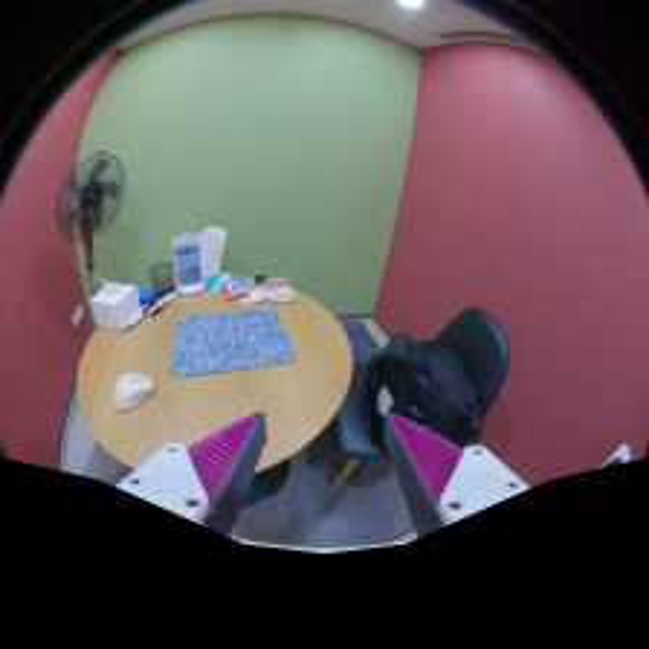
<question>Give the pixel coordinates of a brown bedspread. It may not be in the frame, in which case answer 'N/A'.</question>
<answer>N/A</answer>
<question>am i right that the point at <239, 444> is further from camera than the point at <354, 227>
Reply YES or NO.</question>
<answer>NO</answer>
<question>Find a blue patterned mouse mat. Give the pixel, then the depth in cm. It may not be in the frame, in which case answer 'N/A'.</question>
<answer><230, 346>, 60 centimeters</answer>
